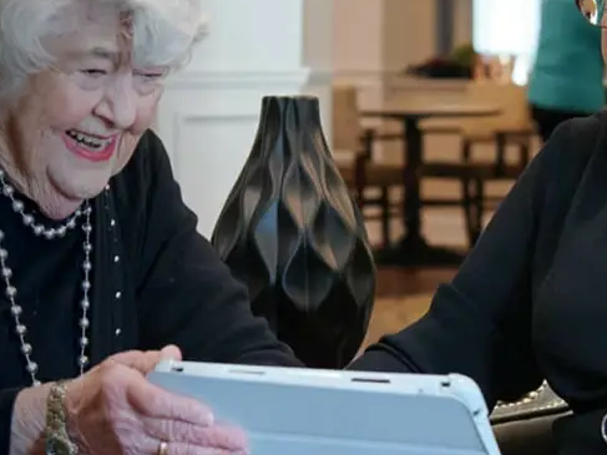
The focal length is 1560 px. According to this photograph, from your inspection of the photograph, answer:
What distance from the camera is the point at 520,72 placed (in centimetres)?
1614

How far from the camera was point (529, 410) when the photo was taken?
178 centimetres

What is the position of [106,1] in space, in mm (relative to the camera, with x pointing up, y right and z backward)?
(216, -189, -1489)

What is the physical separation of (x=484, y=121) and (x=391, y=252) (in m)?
2.62

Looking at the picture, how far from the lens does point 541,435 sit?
1802 millimetres

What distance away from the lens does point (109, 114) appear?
1.52 meters

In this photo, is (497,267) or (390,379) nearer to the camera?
(390,379)

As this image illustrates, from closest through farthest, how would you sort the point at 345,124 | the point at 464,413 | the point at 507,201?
the point at 464,413 → the point at 507,201 → the point at 345,124

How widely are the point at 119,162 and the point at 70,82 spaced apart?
116 mm

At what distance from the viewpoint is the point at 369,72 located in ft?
37.0

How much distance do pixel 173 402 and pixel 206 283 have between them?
447 mm

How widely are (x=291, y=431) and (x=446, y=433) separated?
5.2 inches

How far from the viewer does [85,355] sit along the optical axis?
5.31 ft

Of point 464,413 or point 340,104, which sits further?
point 340,104

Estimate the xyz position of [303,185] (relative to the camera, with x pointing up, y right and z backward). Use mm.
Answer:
(60, 0, -2223)

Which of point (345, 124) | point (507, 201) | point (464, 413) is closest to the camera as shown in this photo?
point (464, 413)

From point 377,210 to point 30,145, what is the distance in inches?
334

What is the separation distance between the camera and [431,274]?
7.56 metres

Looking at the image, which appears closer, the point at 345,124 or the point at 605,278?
the point at 605,278

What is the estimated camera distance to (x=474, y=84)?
1032 centimetres

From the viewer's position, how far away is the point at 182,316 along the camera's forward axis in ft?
5.63

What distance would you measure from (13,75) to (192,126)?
292 centimetres

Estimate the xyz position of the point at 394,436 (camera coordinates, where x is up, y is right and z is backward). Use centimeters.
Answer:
(-16, 7, -120)
